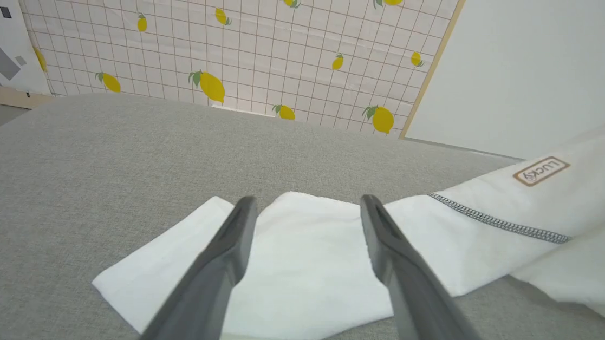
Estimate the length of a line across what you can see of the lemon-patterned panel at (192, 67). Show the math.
True span ~ 125.9 cm
Edges: (46, 67), (429, 67)
Span in the image = 429 - 46 = 383 px
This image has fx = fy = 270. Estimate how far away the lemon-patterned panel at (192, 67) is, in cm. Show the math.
Depth = focal length * true span / span in the image = 270 * 125.9 / 383 = 88.8 cm
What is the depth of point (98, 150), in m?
0.288
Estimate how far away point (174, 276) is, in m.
0.185
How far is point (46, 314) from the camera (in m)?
0.157
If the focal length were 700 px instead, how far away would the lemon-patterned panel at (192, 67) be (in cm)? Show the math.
Depth = focal length * true span / span in the image = 700 * 125.9 / 383 = 230.1 cm
